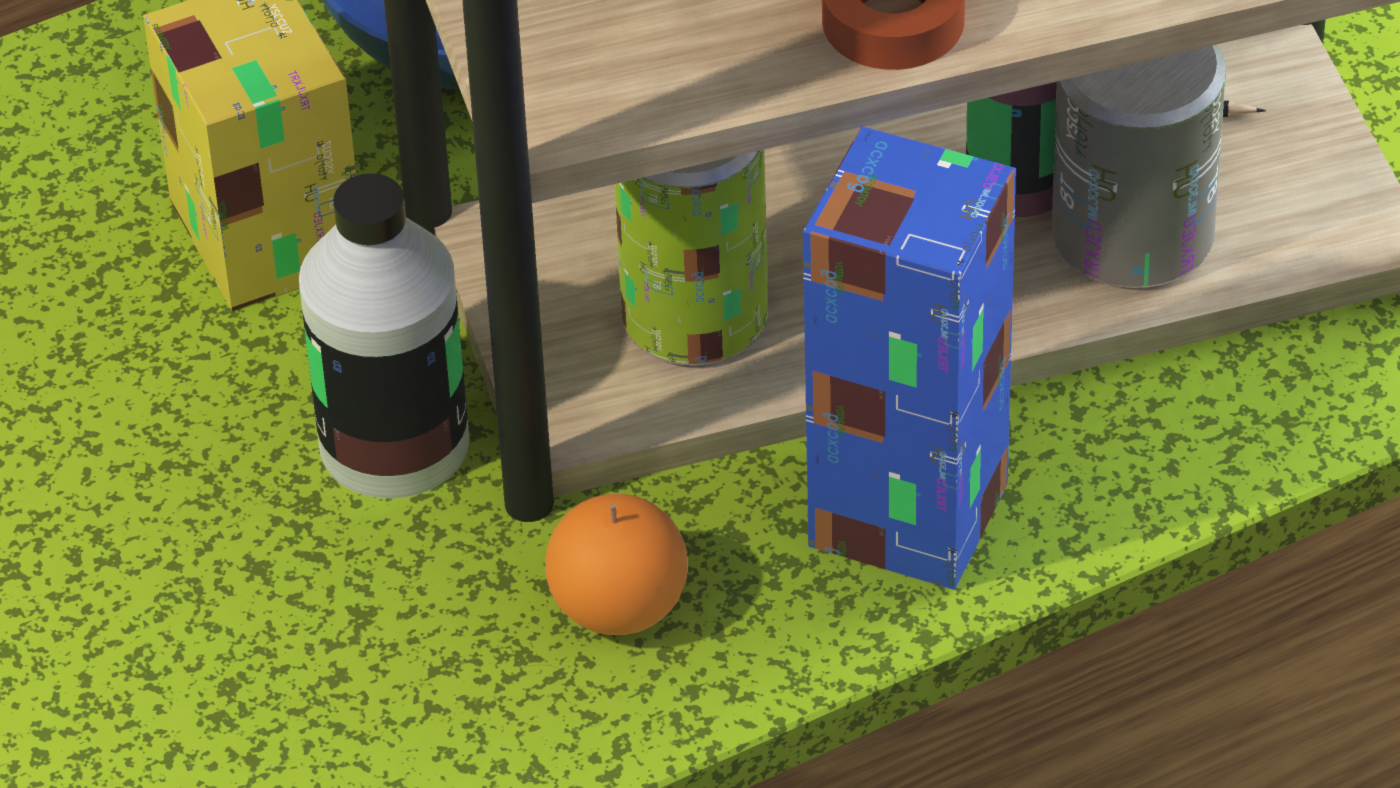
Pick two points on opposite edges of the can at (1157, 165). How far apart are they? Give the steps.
Real size ≈ 7.3 cm
Edge pixels: (1054, 162), (1218, 168)
Apparent size = √((1218 − 1054)² + (168 − 162)²) = 164 px
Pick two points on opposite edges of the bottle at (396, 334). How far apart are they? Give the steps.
Real size ≈ 6.6 cm
Edge pixels: (306, 343), (459, 328)
Apparent size = √((459 − 306)² + (343 − 328)²) = 154 px
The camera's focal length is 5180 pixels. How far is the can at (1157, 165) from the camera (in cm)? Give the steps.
Distance from the camera = focal length × real size / apparent size = 5180 × 7.3 / 164 = 230.6 cm
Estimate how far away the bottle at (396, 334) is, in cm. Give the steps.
Distance from the camera = focal length × real size / apparent size = 5180 × 6.6 / 154 = 222.0 cm
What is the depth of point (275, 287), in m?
2.370
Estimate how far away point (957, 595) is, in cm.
224.4
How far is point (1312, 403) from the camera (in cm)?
231.3
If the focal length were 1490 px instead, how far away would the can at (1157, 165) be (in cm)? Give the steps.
Distance from the camera = focal length × real size / apparent size = 1490 × 7.3 / 164 = 66.3 cm
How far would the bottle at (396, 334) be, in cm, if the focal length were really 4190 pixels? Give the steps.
Distance from the camera = focal length × real size / apparent size = 4190 × 6.6 / 154 = 179.6 cm
